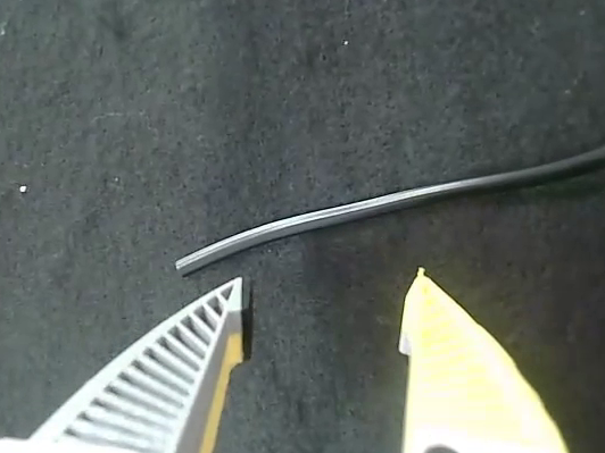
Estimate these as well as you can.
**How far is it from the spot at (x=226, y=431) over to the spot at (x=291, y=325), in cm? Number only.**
4.8

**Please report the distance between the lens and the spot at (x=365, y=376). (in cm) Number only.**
17.2

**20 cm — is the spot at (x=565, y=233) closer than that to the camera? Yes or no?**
Yes

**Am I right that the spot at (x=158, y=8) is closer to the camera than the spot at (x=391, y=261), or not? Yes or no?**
No

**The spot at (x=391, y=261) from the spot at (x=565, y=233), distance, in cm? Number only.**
5.2

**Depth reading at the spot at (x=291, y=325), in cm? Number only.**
18.3

